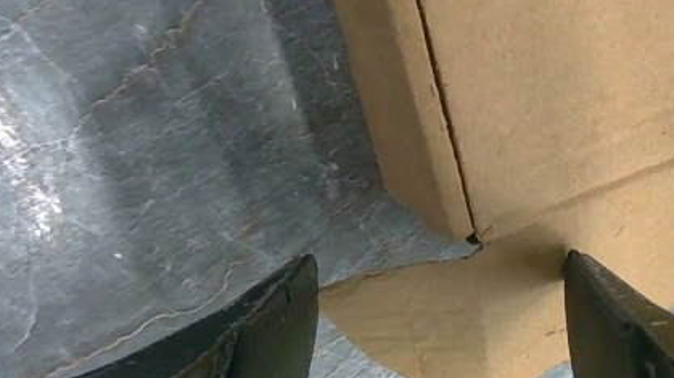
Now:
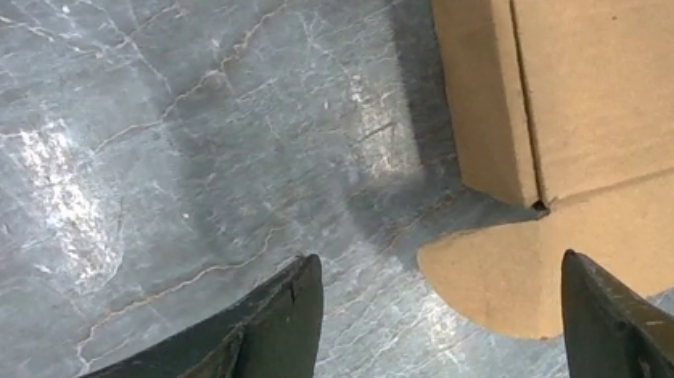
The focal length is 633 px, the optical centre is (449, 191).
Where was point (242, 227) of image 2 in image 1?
[193, 264]
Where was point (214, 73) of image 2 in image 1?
[143, 69]
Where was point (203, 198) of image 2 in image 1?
[139, 232]
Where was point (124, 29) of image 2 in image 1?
[9, 14]
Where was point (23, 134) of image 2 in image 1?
out of view
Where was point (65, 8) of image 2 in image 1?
out of view
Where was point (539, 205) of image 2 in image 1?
moved
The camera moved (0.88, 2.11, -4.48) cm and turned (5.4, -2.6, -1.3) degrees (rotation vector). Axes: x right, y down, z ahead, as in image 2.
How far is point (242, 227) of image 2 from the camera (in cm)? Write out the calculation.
Match in image 1: (193, 264)
Lens distortion: small
Corrected for the turn = (193, 264) rotated by (-5.4, 2.6, 1.3) degrees = (220, 318)
Parallax in y = 318 − 227 = 91 px
Pixels from centre = 318 − 191 = 127 px
Depth = (focal length × move down − pixels from centre × move ahead) / parallax = (633 × 2.11 − 127 × (-4.48)) / 91 = (1335.63 − (-568.96)) / 91 = 1904.59 / 91 = 20.9 cm
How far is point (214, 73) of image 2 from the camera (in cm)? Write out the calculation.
Match in image 1: (143, 69)
Lens distortion: small
Corrected for the turn = (143, 69) rotated by (-5.4, 2.6, 1.3) degrees = (184, 125)
Parallax in y = 125 − 73 = 52 px
Pixels from centre = 125 − 191 = -66 px
Depth = (focal length × move down − pixels from centre × move ahead) / parallax = (633 × 2.11 − (-66) × (-4.48)) / 52 = (1335.63 − 295.68) / 52 = 1039.95 / 52 = 20.0 cm
